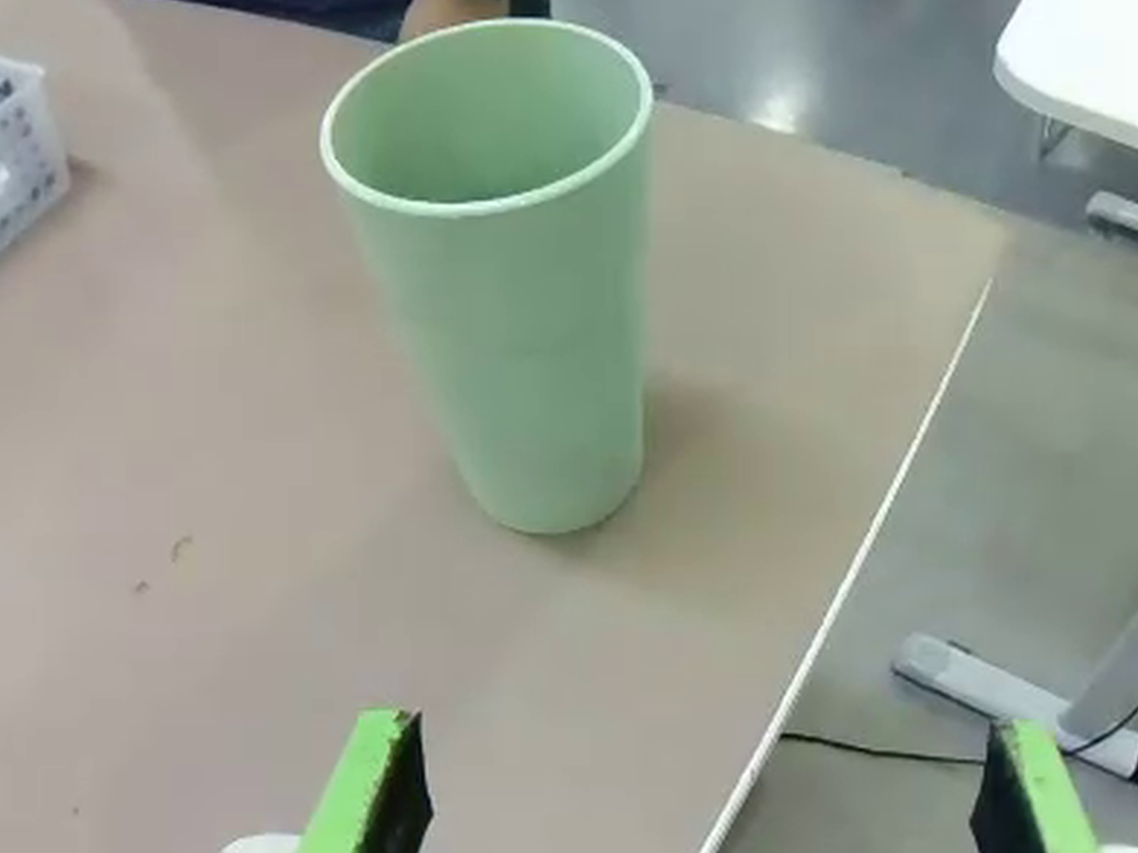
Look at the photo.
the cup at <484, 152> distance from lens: 0.316 metres
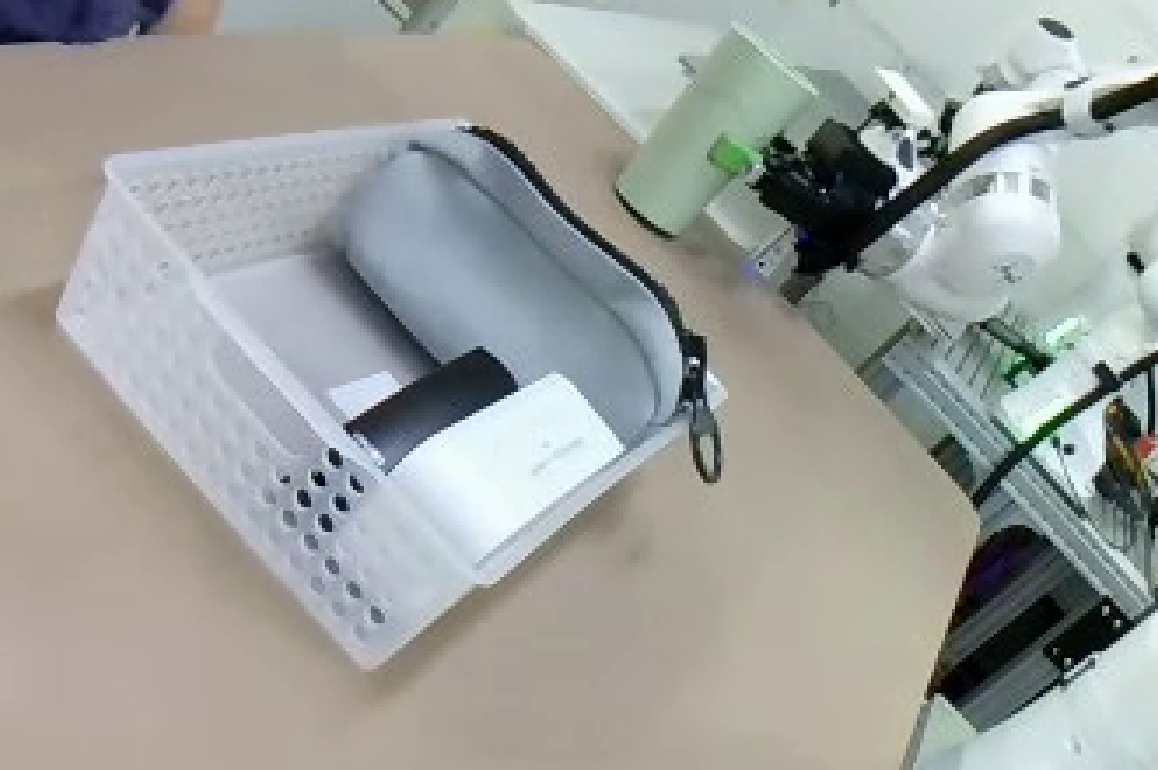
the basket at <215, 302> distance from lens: 0.417 metres
